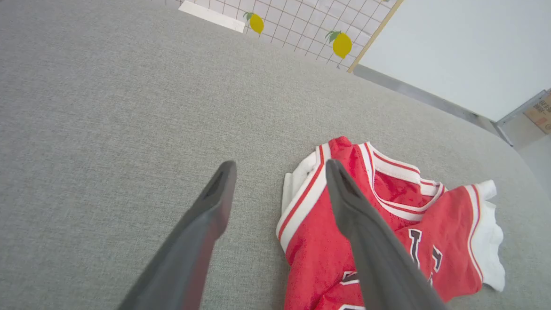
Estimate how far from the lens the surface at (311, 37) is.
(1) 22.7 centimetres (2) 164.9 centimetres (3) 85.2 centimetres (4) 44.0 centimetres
3
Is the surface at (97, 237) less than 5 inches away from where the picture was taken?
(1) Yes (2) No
2
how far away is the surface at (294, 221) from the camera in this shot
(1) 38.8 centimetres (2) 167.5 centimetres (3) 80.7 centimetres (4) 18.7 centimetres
4
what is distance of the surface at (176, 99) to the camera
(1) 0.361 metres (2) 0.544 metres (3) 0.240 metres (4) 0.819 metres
3
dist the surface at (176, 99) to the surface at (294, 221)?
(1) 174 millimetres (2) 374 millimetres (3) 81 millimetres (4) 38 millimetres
1
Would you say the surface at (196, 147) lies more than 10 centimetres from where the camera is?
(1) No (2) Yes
2
